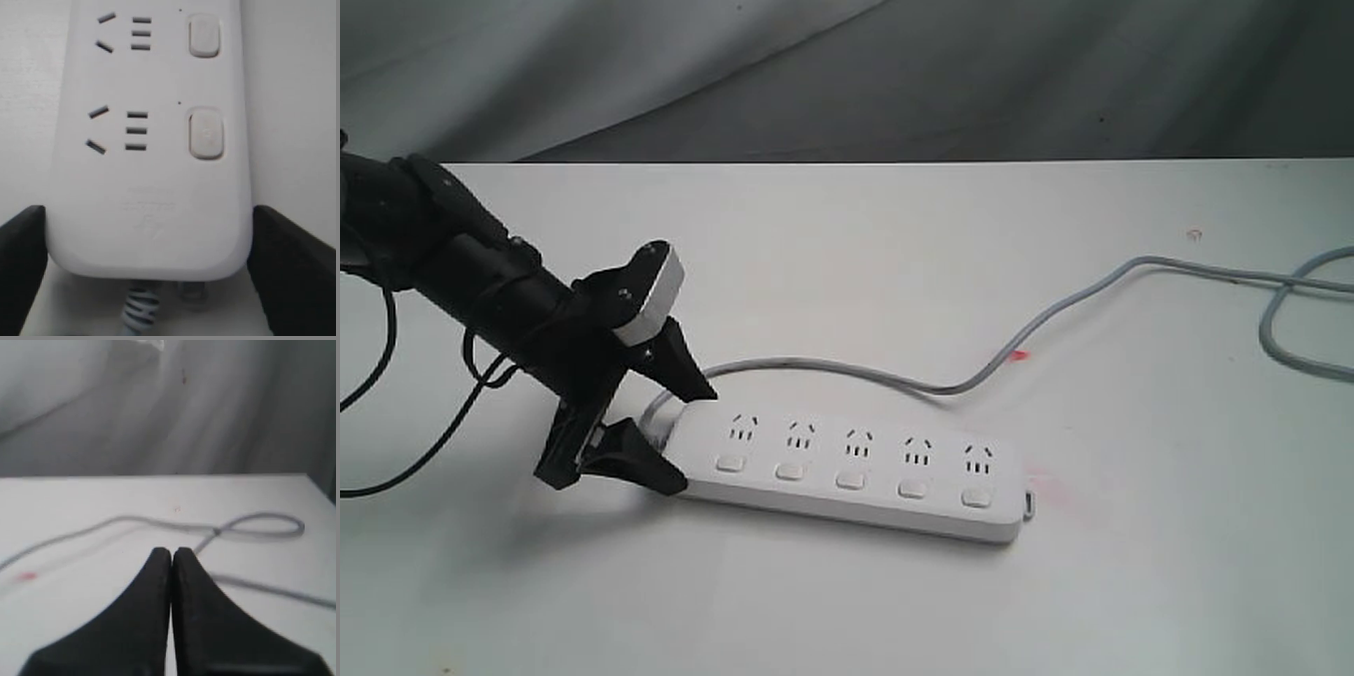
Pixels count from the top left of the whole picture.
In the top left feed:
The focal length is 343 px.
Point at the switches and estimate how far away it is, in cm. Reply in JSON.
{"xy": [205, 133], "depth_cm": 12.2}
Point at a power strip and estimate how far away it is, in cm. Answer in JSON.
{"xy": [148, 175], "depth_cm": 11.6}
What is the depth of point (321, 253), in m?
0.085
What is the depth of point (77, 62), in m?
0.130
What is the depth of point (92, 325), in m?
0.130
